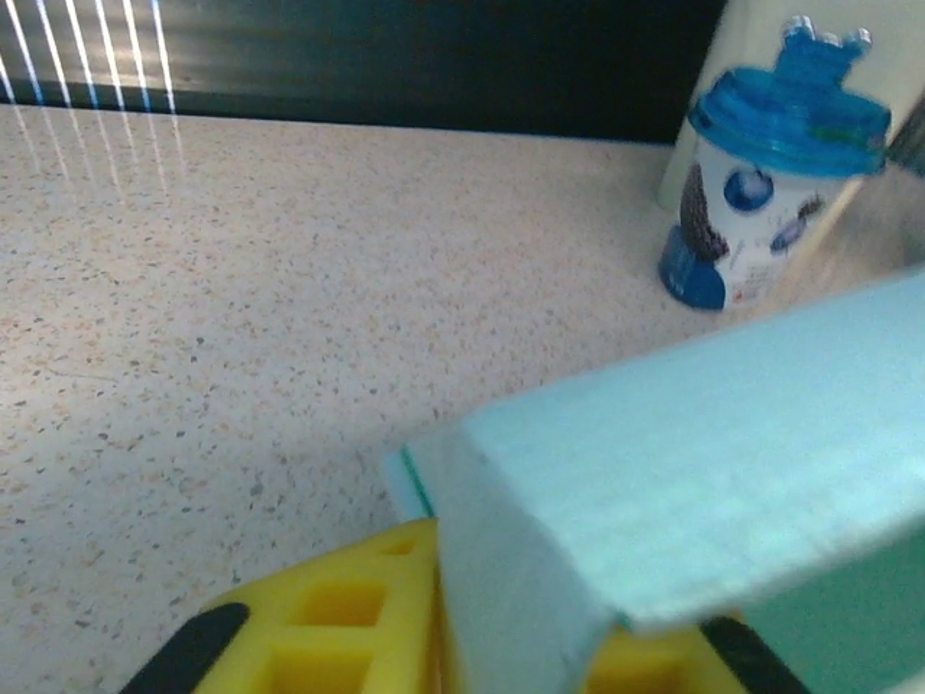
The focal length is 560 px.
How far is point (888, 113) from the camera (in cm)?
27.4
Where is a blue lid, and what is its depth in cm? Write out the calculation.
Location: (788, 119)
Edge pixels: (719, 79), (889, 113)
Size in the image = sqrt((889 - 719)^2 + (113 - 79)^2) = 173 px
True size: about 8.1 cm
Depth = focal length * true size / size in the image = 560 * 8.1 / 173 = 26.2 cm
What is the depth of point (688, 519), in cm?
5.0
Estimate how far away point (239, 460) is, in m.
0.201
